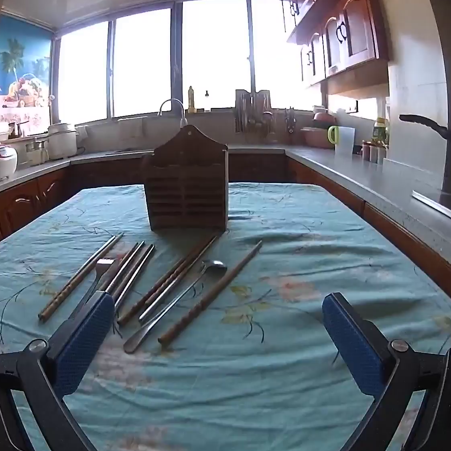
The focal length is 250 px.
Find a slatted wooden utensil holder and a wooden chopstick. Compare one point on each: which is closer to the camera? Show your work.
Slatted wooden utensil holder: at (186, 171), depth ≈ 35.6 cm
Wooden chopstick: at (166, 339), depth ≈ 17.1 cm
Compare the depths: 17.1 < 35.6
Closer to the camera: wooden chopstick
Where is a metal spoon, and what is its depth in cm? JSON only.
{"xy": [133, 343], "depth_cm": 16.7}
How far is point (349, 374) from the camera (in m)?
0.128
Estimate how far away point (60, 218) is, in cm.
45.5
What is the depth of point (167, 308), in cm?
21.0
